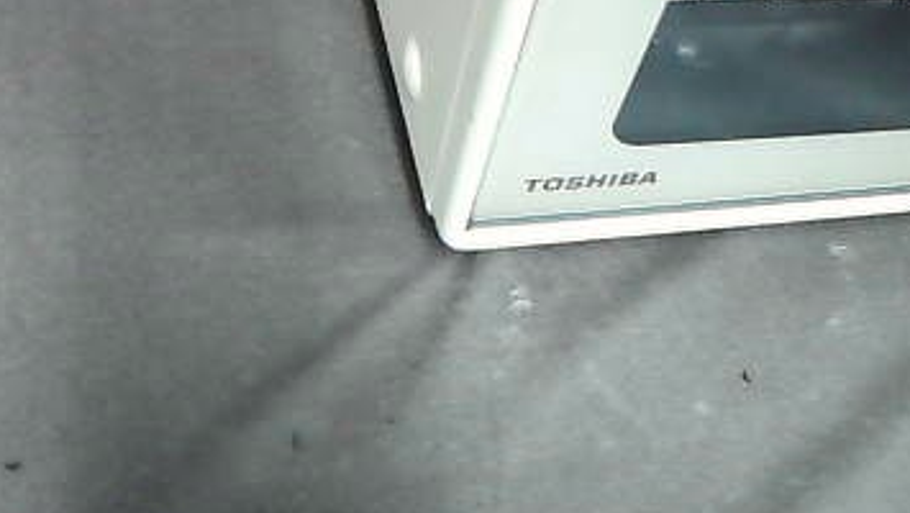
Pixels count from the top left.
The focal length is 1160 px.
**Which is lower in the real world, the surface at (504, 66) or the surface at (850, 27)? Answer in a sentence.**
The surface at (850, 27) is lower.

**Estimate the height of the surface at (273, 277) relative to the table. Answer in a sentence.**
Its height is 0.0cm.

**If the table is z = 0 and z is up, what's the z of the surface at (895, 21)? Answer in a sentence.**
It's 2.2cm up.

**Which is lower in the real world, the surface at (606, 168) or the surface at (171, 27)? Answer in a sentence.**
The surface at (171, 27) is lower.

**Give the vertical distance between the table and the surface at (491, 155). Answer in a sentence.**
Its height is 7.0cm.

